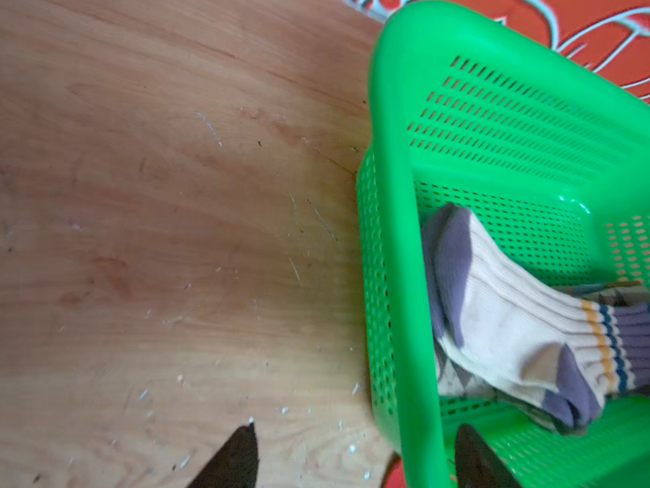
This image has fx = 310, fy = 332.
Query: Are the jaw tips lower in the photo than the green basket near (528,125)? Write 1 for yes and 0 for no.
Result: 1
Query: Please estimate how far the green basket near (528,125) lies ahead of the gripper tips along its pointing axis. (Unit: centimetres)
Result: 19.5 centimetres
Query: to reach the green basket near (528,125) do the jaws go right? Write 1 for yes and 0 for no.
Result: 1
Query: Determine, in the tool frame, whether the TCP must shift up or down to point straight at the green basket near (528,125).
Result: up
